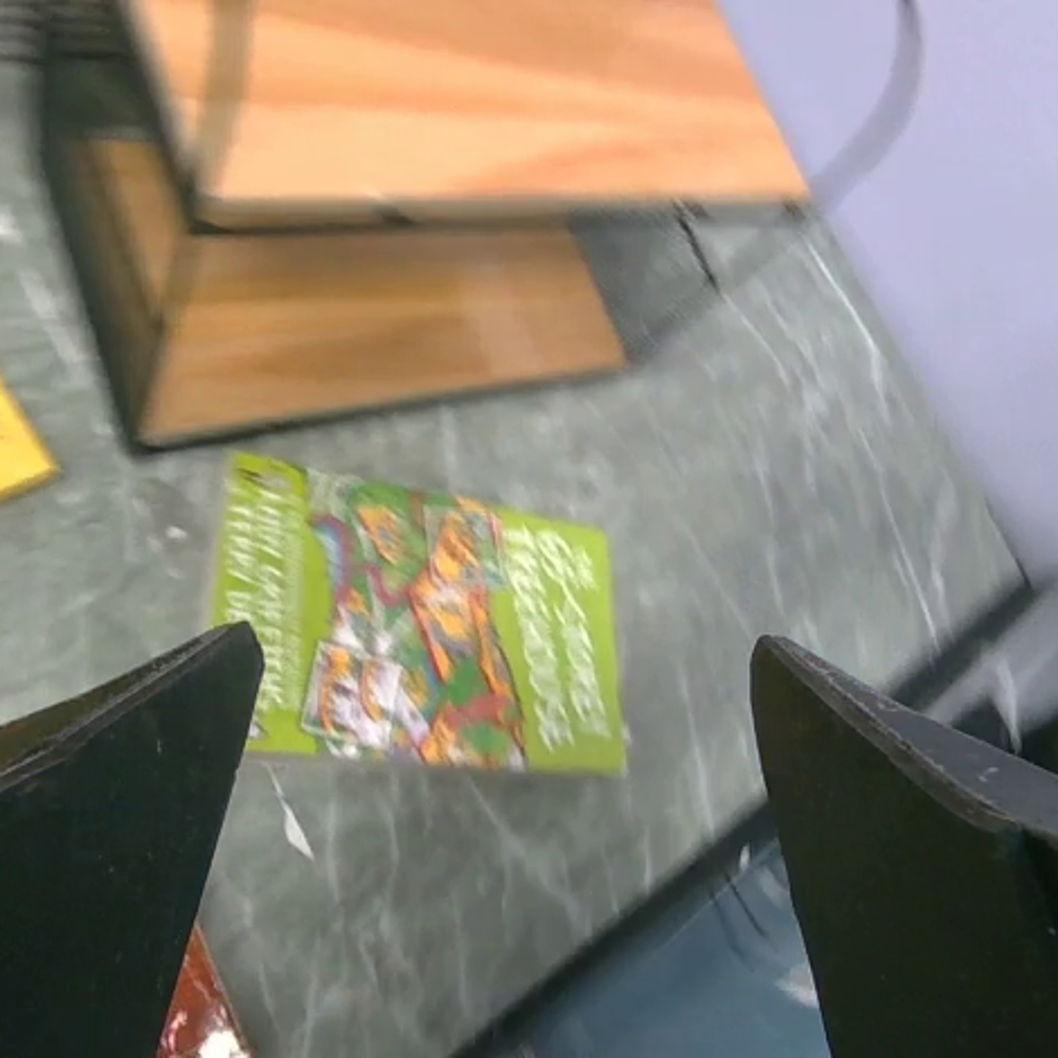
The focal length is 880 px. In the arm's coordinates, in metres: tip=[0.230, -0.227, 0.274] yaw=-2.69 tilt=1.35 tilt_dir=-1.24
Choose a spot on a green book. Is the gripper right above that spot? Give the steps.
Green book: at (435, 629)
Where the gripper would land: (205, 822)
Gap right in the image ≈ 0.083 m
Gap up in the image ≈ 0.090 m
Image right, in the arm's axes = (cos(yaw), sin(yaw)) = (cos(-2.69), sin(-2.69)) = (-0.900, -0.436)
Image up, in the arm's axes = (-sin(yaw), cos(yaw)) = (0.436, -0.900)
Move = gap right * image right + gap up * image up = 0.083 * (-0.900, -0.436) + 0.090 * (0.436, -0.900) = (-0.035, -0.117) m
Goal = tip + move = (0.230, -0.227) + (-0.035, -0.117) = (0.195, -0.344) m
Length of the move = sqrt((-0.035)^2 + (-0.117)^2) = 0.122 m
Lined up (within 0.02 m)? 0.122 >= 0.02, so no
